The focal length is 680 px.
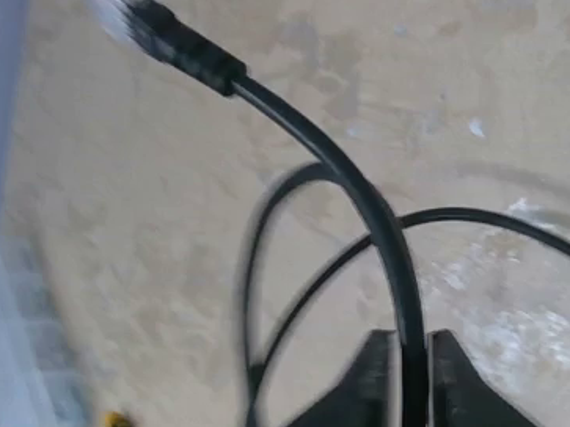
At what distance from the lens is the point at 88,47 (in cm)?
58.8

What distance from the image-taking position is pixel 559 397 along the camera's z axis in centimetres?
25.1

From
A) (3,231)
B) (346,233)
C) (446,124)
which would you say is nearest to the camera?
(446,124)

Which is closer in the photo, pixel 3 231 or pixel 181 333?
pixel 181 333

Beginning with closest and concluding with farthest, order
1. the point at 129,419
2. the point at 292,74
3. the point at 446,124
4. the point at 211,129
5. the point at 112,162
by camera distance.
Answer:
the point at 446,124 → the point at 292,74 → the point at 211,129 → the point at 129,419 → the point at 112,162

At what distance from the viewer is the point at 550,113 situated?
0.870ft

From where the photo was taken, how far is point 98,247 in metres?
0.55

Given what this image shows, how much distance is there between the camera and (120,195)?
533mm

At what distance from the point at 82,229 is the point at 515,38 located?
39.9cm

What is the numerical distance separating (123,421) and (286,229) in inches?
8.32

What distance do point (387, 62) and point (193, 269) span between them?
0.19m

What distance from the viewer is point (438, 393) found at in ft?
0.36

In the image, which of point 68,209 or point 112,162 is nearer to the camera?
point 112,162

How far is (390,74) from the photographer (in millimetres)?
335

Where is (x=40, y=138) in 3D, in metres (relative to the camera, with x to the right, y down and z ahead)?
(-0.207, -0.063, 0.650)

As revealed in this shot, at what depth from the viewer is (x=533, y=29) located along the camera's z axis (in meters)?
0.28

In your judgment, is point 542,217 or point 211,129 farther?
point 211,129

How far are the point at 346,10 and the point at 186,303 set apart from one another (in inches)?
8.36

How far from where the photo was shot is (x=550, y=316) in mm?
257

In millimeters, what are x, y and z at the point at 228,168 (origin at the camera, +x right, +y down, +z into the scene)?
(-32, -26, 433)

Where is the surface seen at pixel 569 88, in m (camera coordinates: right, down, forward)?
(0.112, -0.050, 0.259)

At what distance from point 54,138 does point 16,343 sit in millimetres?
174

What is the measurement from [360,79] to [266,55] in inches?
3.15
